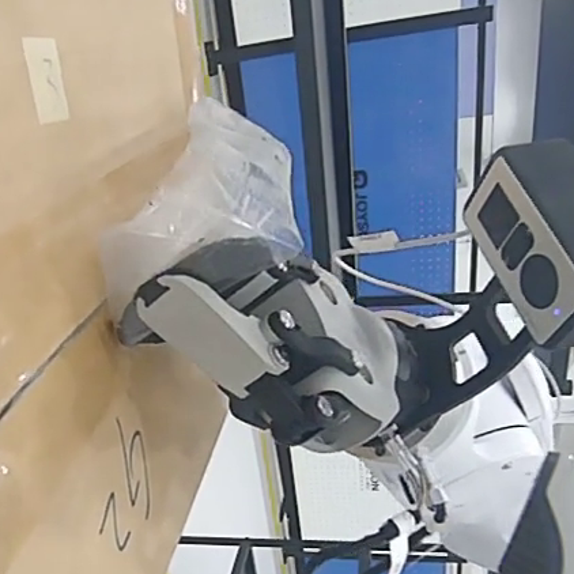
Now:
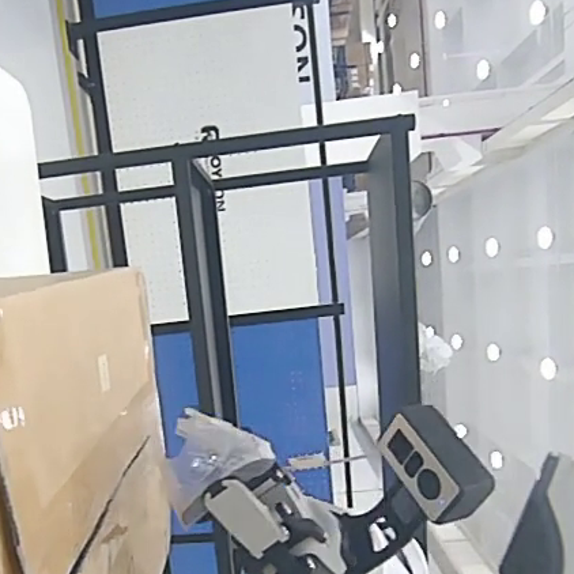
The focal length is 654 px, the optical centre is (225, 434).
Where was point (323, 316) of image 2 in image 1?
[464, 24]
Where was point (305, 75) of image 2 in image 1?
out of view
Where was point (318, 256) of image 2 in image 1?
out of view
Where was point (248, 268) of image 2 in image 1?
out of view
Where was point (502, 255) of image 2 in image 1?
out of view
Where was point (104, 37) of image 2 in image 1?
out of view
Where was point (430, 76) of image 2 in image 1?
out of view
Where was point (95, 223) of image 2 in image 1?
out of view
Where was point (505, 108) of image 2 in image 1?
out of view
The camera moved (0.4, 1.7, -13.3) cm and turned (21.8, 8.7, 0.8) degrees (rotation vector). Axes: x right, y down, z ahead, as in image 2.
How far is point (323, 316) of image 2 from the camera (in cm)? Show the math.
Same point in image 1: (464, 24)
Lens distortion: too large to triangulate
Depth: about 320.0 cm
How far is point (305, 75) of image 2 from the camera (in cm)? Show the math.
Same point in image 1: out of view, so can't triangulate
Depth: about 287.0 cm
